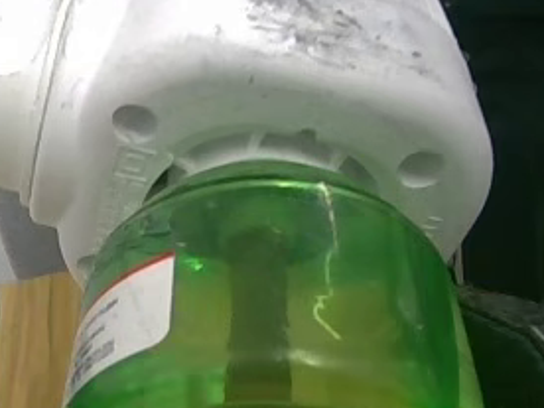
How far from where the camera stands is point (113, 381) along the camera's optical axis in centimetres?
7.4

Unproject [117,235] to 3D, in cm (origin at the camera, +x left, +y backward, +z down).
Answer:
(1.8, -8.9, 0.4)

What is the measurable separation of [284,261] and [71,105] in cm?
3.6

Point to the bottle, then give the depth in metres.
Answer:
(272, 365), 0.071 metres

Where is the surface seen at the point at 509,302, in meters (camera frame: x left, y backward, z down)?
(-0.023, -0.081, 0.010)

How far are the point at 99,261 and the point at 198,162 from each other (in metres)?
0.017

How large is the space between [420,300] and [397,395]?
0.46 inches

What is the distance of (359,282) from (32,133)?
0.152 ft

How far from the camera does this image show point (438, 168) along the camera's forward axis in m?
0.100

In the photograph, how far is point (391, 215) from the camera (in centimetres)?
8.7

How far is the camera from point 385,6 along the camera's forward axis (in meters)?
0.102

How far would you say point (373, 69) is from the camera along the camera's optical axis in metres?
0.093

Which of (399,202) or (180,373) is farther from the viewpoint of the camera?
(399,202)

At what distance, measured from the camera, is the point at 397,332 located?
0.077 metres

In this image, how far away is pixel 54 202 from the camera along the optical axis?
0.101m

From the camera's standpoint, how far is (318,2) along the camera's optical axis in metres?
0.098
